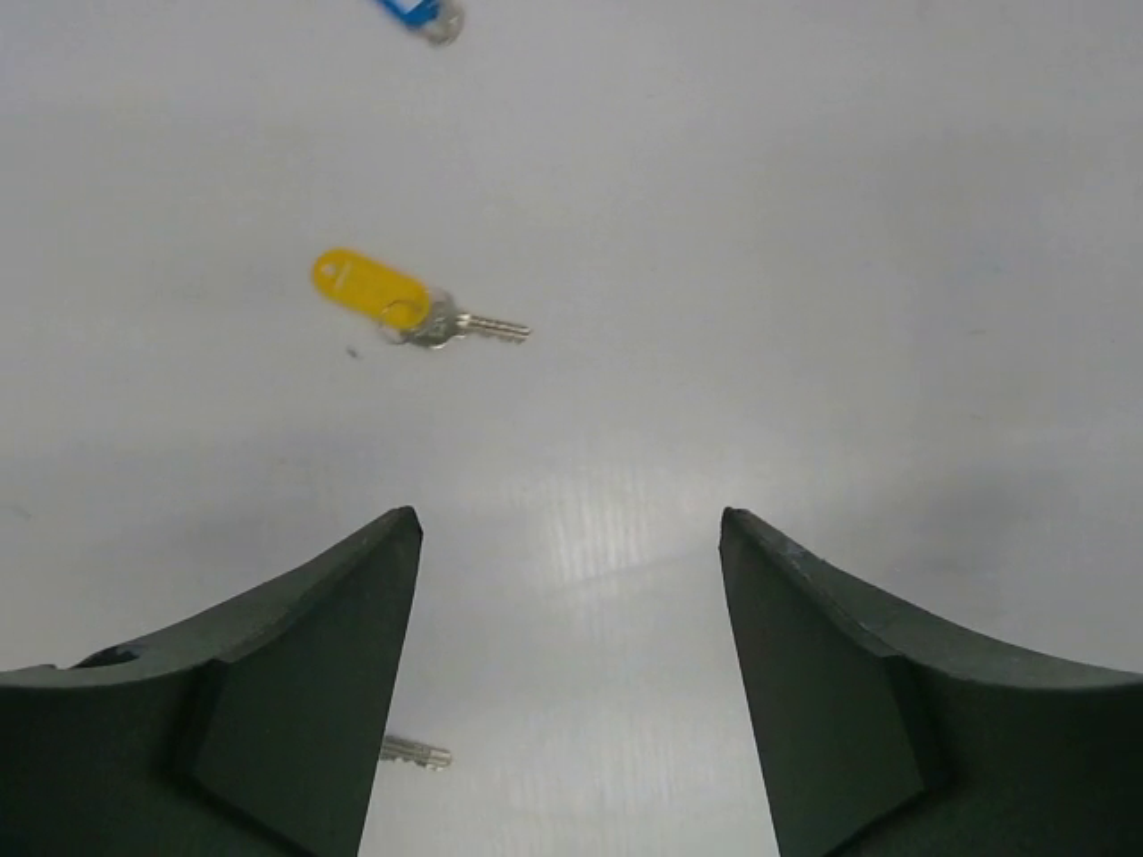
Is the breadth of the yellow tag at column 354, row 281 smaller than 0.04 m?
Yes
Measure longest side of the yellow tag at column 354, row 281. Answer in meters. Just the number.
0.050
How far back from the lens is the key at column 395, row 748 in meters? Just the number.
0.267
